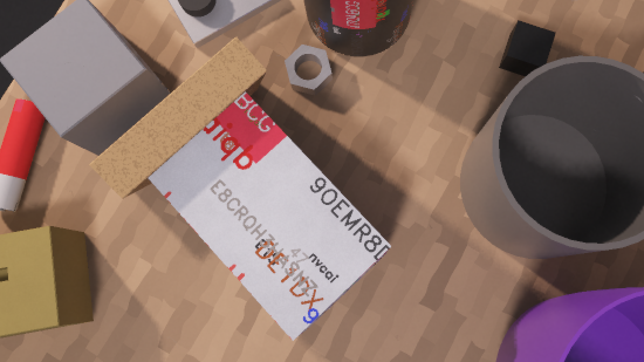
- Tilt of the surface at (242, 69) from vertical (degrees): 74°
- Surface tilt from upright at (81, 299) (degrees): 0°
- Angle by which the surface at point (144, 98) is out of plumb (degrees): 0°
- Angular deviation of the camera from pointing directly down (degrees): 9°
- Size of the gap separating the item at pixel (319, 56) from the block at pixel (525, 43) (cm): 10.3cm
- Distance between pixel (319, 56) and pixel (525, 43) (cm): 12.3cm
